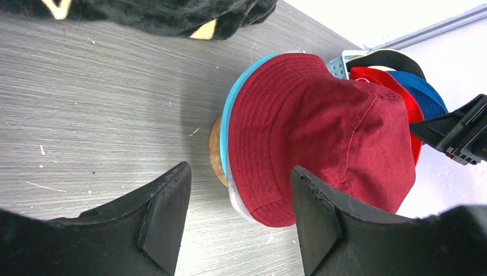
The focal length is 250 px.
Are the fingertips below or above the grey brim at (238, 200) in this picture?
Above.
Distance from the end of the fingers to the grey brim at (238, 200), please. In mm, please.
162 mm.
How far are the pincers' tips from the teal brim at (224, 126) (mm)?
149 mm.
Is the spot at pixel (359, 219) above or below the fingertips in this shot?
Below.
